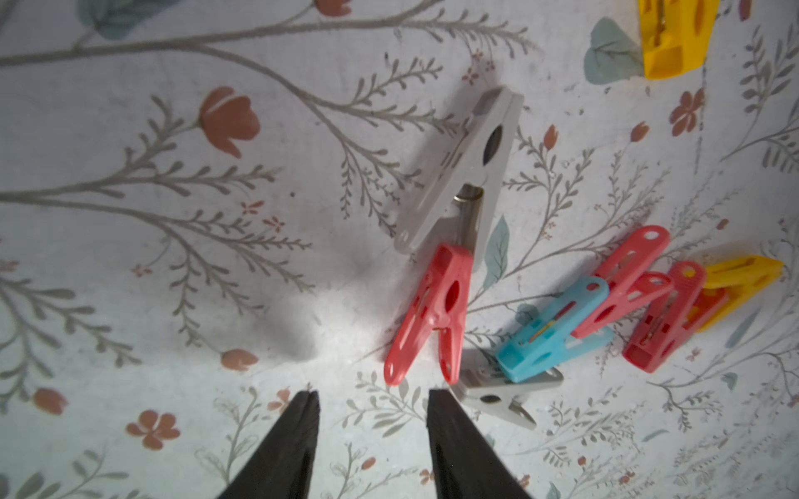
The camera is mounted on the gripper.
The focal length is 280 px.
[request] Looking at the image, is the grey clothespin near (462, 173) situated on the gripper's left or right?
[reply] Right
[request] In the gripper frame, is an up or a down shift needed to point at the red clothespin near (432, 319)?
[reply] Up
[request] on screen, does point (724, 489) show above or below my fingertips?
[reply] Below
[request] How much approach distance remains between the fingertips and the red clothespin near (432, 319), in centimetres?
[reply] About 1.5 cm
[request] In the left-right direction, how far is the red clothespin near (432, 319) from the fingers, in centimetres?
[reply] Right by 1.8 cm
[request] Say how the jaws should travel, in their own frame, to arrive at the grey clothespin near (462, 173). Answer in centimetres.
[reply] Right by 2.4 cm, up by 6.9 cm, forward by 2.0 cm
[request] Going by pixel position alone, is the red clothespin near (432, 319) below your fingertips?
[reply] No
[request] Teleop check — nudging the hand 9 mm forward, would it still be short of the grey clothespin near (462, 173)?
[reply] Yes
